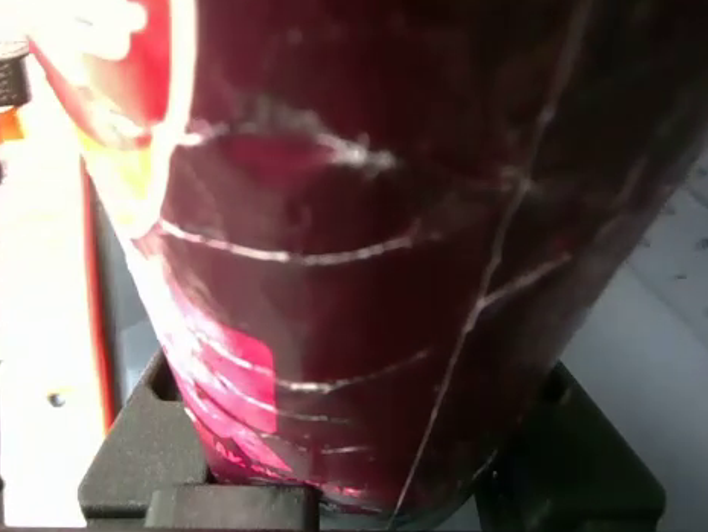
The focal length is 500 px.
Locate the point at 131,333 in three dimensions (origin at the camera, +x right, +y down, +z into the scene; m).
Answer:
(-0.115, 0.035, 0.246)

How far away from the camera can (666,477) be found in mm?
233

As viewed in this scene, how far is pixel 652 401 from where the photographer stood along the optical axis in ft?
0.845

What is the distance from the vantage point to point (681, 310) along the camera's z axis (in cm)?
28.2

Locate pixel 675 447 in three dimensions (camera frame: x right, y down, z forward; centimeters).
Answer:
(14.7, 8.4, 24.3)

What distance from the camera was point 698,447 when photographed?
0.244 m

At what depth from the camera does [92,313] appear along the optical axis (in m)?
0.252

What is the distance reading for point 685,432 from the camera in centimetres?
24.9

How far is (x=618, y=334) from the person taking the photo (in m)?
0.280

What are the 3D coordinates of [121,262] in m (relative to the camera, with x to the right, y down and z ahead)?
(-0.134, -0.002, 0.275)

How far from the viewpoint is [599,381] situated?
0.866 feet

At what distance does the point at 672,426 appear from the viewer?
250 mm
